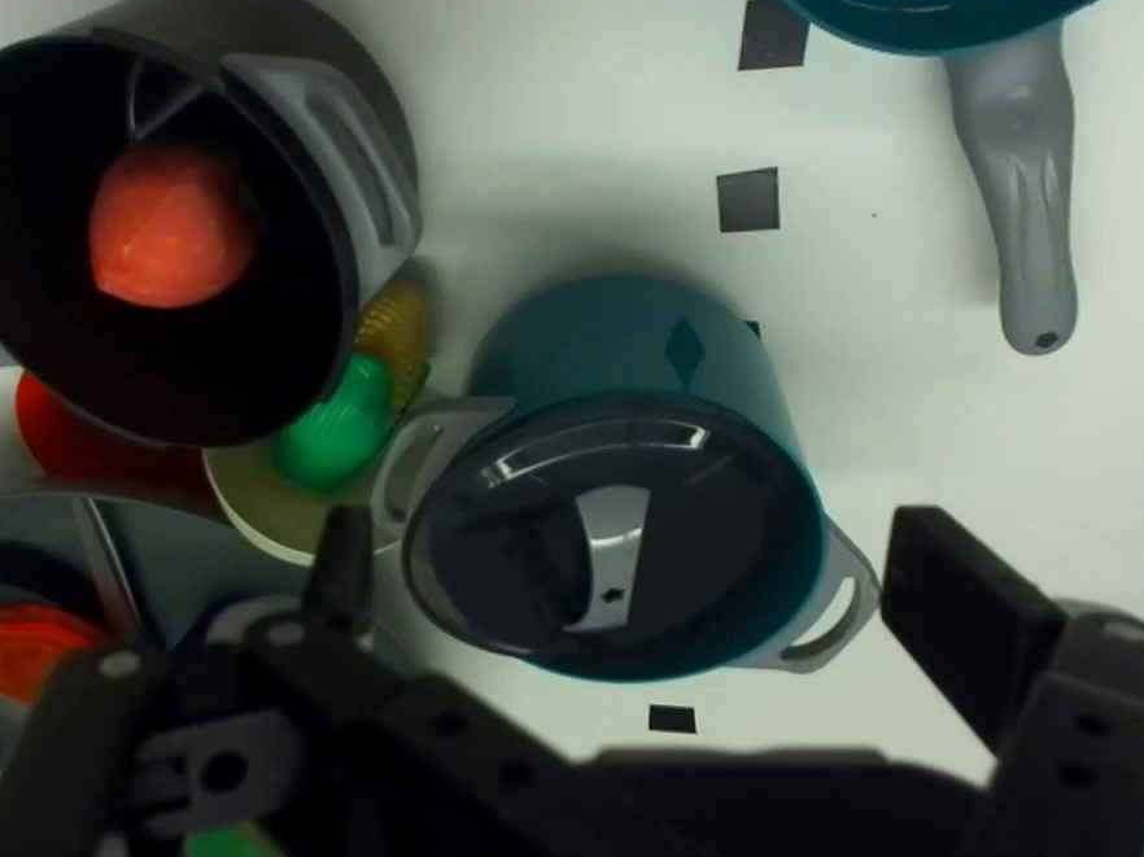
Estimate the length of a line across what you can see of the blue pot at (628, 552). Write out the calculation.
Real span ≈ 12.6 cm
Edge pixels: (511, 312), (687, 674)
Span in the image = √((687 − 511)² + (674 − 312)²) = 403 px
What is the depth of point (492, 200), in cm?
30.4
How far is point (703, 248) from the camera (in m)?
0.304
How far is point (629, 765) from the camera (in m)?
0.096
